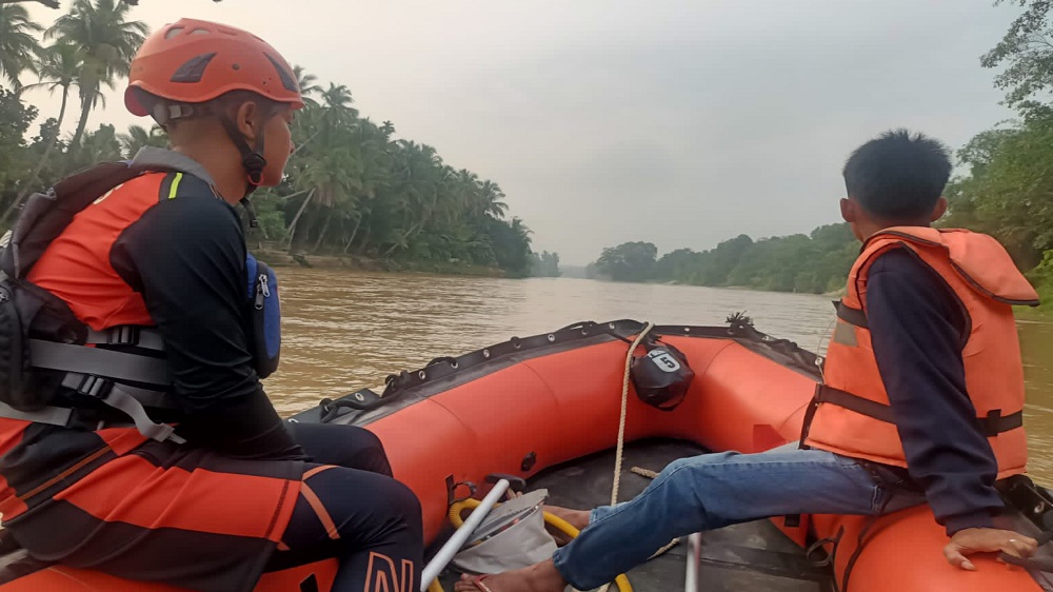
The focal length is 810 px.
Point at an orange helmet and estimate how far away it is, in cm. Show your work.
Location: (209, 65)
Endpoints: (133, 63), (291, 67)
Size in pixels = √((291 − 133)² + (67 − 63)²) = 158 px
Real size ≈ 25.8 cm
Depth = focal length × real size ÷ size in pixels = 810 × 25.8 ÷ 158 = 132.3 cm
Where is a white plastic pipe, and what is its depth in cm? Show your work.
Location: (461, 535)
Endpoints: (420, 591), (507, 479)
Size in pixels = √((507 − 420)² + (591 − 479)²) = 142 px
Real size ≈ 30.4 cm
Depth = focal length × real size ÷ size in pixels = 810 × 30.4 ÷ 142 = 173.4 cm
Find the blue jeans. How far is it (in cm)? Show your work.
Location: (720, 506)
Endpoints: (553, 556), (919, 493)
Size in pixels = √((919 − 553)² + (556 − 493)²) = 371 px
Real size ≈ 71.4 cm
Depth = focal length × real size ÷ size in pixels = 810 × 71.4 ÷ 371 = 155.9 cm
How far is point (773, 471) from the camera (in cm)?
154.9
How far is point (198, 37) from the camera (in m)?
1.34
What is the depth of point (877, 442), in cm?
149.0
